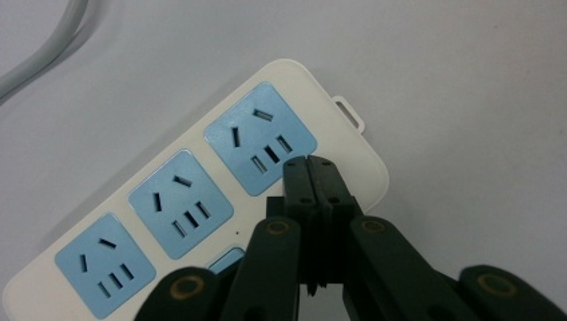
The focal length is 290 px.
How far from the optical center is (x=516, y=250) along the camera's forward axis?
5.33 inches

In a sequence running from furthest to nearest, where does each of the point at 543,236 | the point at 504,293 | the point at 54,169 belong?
the point at 54,169 > the point at 543,236 > the point at 504,293

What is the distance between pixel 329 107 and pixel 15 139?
0.557ft

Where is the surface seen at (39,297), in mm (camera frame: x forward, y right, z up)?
(123, -104, -58)

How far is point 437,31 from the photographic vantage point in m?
0.14

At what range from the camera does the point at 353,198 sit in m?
0.08

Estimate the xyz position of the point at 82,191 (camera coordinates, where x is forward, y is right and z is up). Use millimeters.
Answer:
(153, -107, -16)

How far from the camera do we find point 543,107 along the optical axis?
135mm

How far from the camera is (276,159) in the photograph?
115 mm

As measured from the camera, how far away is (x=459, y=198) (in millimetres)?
138

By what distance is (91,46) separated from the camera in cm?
15.3

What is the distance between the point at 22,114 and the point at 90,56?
0.05 meters

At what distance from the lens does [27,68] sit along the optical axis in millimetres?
153

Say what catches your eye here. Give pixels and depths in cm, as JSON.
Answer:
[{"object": "white power strip", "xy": [202, 194], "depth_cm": 11.7}]

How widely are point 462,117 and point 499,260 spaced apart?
0.07 metres

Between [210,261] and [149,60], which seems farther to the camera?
[149,60]

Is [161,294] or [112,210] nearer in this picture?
[161,294]

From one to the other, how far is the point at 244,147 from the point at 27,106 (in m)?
0.13
